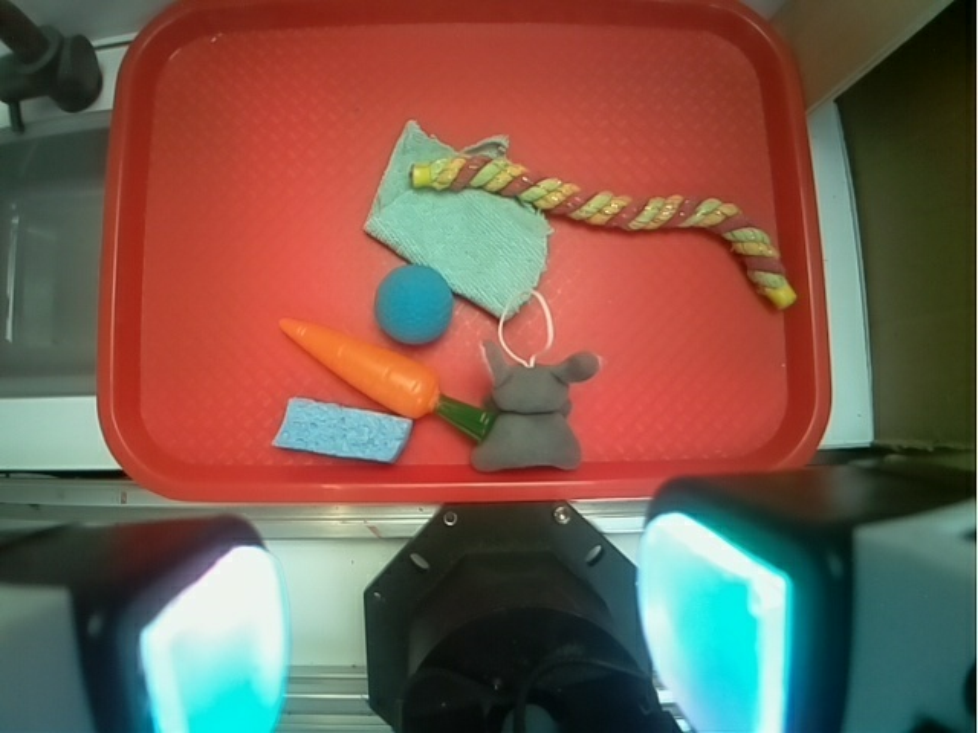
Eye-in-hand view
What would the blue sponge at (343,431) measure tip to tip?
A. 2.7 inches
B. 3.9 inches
A
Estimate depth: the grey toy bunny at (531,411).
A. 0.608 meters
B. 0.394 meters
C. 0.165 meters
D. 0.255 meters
D
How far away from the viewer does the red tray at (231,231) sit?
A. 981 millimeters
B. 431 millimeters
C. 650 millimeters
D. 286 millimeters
D
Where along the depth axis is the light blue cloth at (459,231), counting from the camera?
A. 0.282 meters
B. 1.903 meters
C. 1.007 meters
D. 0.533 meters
A
